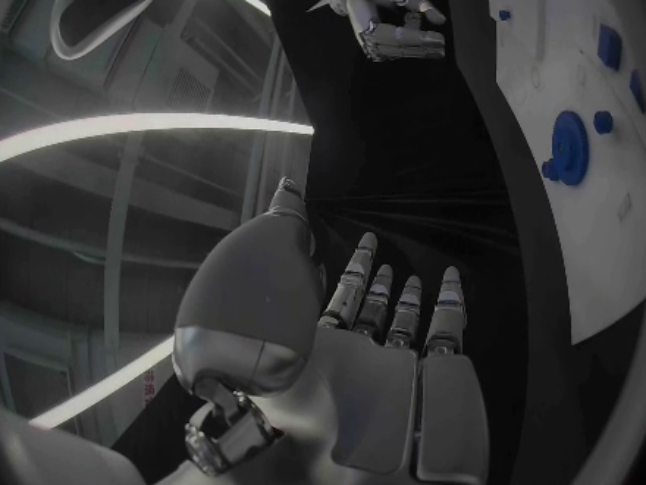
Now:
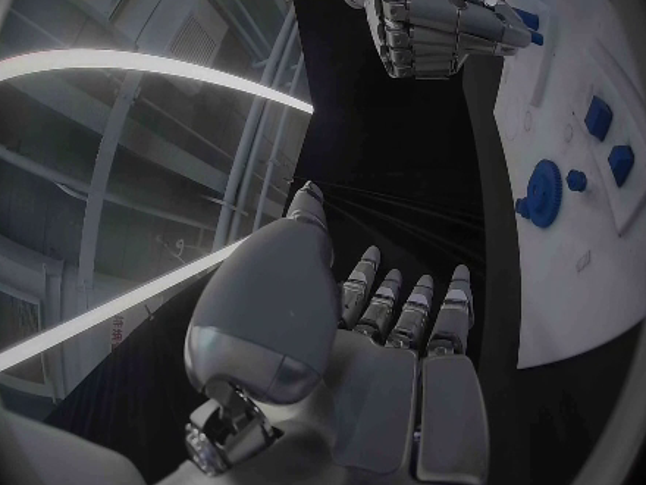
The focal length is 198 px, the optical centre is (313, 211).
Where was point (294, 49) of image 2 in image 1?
[285, 76]
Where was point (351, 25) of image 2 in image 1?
[336, 38]
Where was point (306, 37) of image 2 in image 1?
[294, 62]
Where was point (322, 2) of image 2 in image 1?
[303, 23]
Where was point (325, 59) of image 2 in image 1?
[316, 78]
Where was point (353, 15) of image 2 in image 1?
[336, 27]
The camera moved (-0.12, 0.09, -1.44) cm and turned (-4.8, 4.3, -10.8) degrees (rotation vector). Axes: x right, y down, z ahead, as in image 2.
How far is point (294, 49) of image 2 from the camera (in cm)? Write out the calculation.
Match in image 1: (285, 76)
Lens distortion: too large to triangulate
Estimated depth ≈ 279.5 cm
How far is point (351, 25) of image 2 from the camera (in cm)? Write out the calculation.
Match in image 1: (336, 38)
Lens distortion: too large to triangulate
Estimated depth ≈ 121.0 cm
